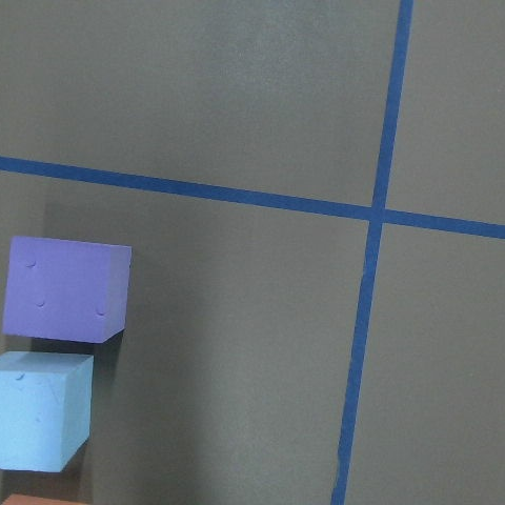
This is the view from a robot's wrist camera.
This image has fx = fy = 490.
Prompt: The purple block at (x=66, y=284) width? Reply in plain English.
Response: 7.8 centimeters, roughly.

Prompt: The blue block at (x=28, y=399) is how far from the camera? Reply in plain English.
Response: Roughly 29.4 centimeters from the viewpoint.

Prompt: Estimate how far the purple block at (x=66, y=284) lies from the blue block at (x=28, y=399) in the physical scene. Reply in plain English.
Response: Close to 7.3 centimeters.

